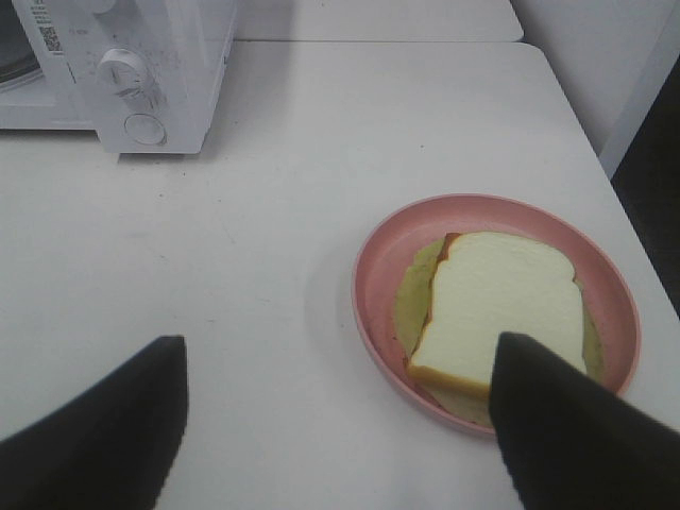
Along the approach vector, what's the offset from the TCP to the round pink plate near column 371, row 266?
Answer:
29.1 centimetres
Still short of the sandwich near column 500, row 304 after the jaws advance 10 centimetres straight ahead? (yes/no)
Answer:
Yes
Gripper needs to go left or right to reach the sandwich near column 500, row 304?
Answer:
Right
